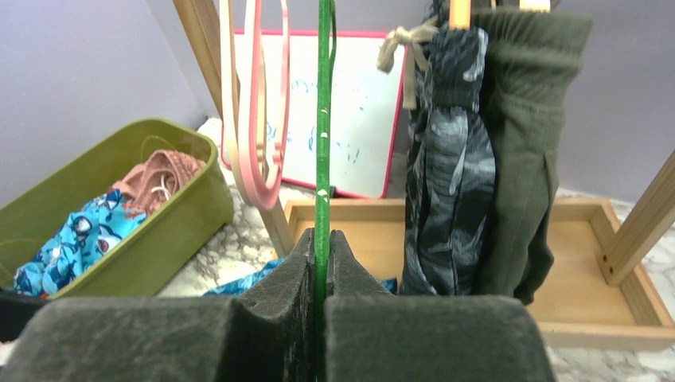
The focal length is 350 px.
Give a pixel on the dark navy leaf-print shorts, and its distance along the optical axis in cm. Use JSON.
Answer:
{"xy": [450, 176], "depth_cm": 18.6}

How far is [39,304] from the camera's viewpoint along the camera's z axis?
382mm

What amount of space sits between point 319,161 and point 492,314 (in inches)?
4.12

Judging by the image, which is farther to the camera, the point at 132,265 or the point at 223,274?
the point at 223,274

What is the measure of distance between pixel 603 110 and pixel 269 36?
2.010ft

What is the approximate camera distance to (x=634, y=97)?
514 mm

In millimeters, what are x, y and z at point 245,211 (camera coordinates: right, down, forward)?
(-201, 39, 739)

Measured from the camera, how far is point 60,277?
500mm

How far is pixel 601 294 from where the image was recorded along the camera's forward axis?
0.524 m

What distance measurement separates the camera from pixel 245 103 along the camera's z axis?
211 millimetres

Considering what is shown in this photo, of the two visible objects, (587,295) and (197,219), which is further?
(197,219)

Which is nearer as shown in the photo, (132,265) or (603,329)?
(603,329)

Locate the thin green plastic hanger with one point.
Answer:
(324, 119)

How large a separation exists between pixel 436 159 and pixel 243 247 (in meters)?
0.557

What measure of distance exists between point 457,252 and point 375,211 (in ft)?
1.427

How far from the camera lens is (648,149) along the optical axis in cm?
55.9

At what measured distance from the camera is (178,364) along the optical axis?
0.098ft

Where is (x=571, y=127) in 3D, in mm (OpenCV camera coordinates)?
(399, -113, 588)

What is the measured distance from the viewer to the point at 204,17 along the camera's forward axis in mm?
317
